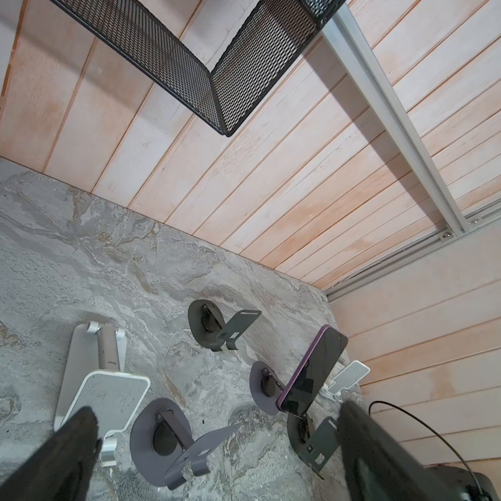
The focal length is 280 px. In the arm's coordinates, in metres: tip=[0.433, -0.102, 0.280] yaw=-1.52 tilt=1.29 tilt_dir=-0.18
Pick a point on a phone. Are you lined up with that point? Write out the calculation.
Phone: at (313, 368)
Where the gripper would land if it went straight down: (21, 493)
Gap right in the image ≈ 0.335 m
Gap up in the image ≈ 0.155 m
Image right, in the arm's axes = (cos(yaw), sin(yaw)) = (cos(-1.52), sin(-1.52)) = (0.051, -0.999)
Image up, in the arm's axes = (-sin(yaw), cos(yaw)) = (0.999, 0.051)
Move = gap right × image right + gap up × image up = 0.335 × (0.051, -0.999) + 0.155 × (0.999, 0.051) = (0.172, -0.327) m
New position = tip + move = (0.433, -0.102) + (0.172, -0.327) = (0.605, -0.429) m
Length of the move = √(0.172² + (-0.327)²) = 0.369 m
Lined up (within 0.02 m)? 0.369 ≥ 0.02, so no
